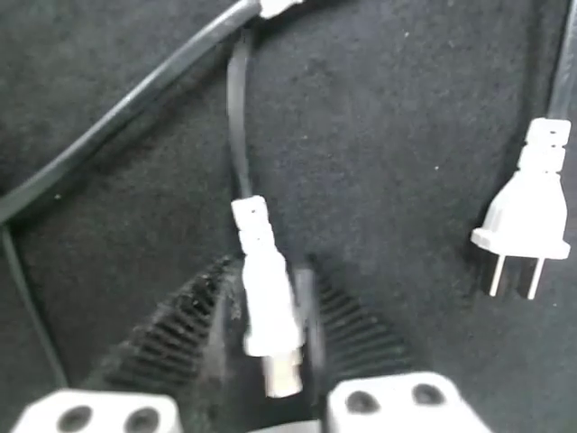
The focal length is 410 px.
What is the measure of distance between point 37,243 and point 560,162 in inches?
5.74

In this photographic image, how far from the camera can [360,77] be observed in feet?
0.363

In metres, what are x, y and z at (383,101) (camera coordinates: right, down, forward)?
(0.028, -0.030, 0.113)

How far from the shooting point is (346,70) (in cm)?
11.0

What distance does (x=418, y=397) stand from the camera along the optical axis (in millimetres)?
76

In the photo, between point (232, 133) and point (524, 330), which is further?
point (524, 330)

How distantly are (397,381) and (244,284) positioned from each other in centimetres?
4.8

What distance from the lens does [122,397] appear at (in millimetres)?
71

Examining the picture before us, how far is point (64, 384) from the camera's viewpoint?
0.120m

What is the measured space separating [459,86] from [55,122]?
4.24 inches

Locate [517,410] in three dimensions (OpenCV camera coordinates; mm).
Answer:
(83, 71, 145)

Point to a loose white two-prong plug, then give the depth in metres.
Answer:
[527, 217], 0.118 metres

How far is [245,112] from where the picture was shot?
0.109m

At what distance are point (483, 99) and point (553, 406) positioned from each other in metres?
0.114

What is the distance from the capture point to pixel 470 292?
13.1 centimetres

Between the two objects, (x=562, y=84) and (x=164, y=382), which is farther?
(x=562, y=84)

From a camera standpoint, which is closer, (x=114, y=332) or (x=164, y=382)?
(x=164, y=382)

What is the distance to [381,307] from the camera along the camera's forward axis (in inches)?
5.05
